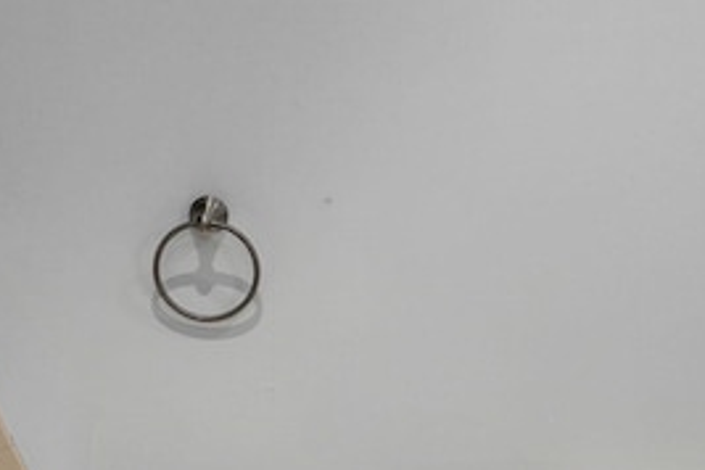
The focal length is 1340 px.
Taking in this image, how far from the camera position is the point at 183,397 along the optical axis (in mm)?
2096

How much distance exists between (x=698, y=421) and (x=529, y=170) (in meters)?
0.47

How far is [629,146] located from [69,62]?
2.91ft

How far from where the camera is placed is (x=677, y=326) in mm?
2095

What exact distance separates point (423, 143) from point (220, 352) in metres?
0.46

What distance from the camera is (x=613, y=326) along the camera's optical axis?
2.10 meters

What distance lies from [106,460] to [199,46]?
0.67m

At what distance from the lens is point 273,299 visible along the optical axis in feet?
6.92

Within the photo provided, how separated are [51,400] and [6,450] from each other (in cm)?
10

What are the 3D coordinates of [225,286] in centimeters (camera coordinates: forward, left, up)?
(211, 20, -8)

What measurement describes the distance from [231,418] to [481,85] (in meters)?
0.65

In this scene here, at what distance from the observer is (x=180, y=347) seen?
2.10 m

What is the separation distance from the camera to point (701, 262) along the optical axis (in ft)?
6.89

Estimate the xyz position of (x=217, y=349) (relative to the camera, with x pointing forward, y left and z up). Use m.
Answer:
(2.10, 0.21, -0.18)

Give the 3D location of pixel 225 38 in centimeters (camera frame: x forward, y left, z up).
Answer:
(213, 20, 31)

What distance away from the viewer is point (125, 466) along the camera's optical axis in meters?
2.09

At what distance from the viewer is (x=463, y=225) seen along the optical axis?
2.11m

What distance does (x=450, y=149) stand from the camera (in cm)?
212
